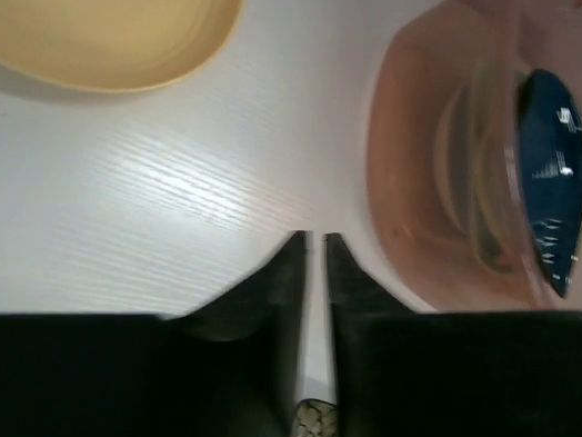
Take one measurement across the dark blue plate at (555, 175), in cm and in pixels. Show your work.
Physical span ~ 21.1 cm
Opposite edges: (548, 72), (564, 296)
Span in the image = sqrt((564 - 548)**2 + (296 - 72)**2) = 225 px
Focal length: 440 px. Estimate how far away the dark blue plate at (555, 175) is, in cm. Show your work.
Depth = focal length * physical span / span in the image = 440 * 21.1 / 225 = 41.3 cm
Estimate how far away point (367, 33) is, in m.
0.411
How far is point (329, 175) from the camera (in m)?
0.367
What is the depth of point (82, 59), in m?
0.248
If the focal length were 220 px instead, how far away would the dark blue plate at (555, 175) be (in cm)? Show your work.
Depth = focal length * physical span / span in the image = 220 * 21.1 / 225 = 20.6 cm
